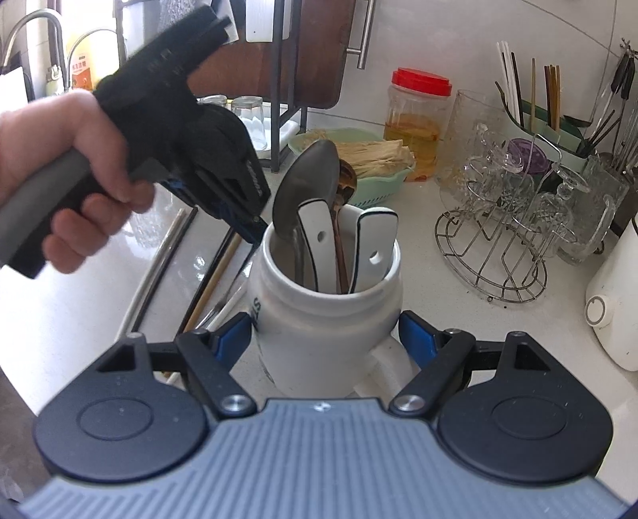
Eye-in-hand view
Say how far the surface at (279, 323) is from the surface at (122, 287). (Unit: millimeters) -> My estimate is 234 mm.
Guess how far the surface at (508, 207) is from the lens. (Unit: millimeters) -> Somewhere near 320 mm.
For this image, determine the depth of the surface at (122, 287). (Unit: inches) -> 9.9 in or so.
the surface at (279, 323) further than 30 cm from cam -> Nope
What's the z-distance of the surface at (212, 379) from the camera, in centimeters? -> Approximately 6.4 cm.
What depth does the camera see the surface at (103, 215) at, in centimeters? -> It's about 12.0 cm away.
